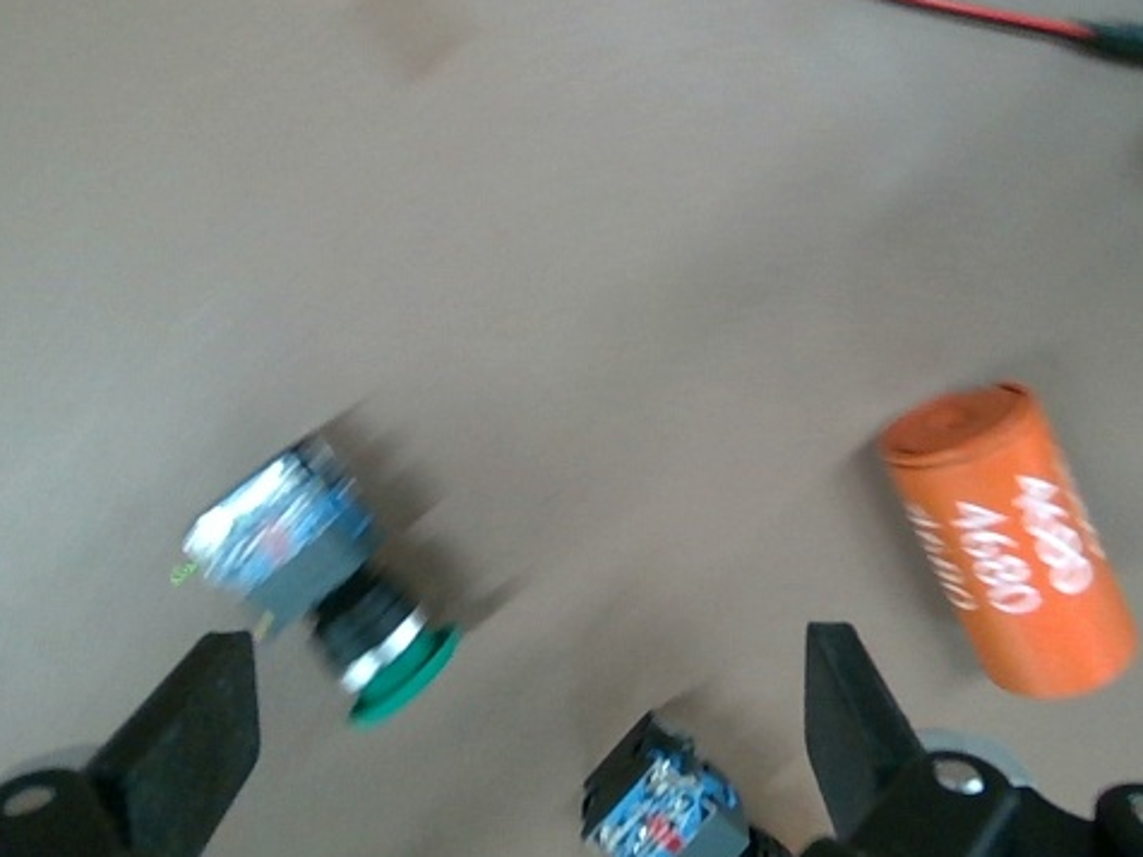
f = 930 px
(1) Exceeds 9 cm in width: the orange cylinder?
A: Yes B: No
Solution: B
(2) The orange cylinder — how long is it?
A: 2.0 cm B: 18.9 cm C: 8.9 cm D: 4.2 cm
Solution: C
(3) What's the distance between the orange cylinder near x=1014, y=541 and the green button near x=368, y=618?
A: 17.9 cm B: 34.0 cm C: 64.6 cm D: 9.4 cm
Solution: A
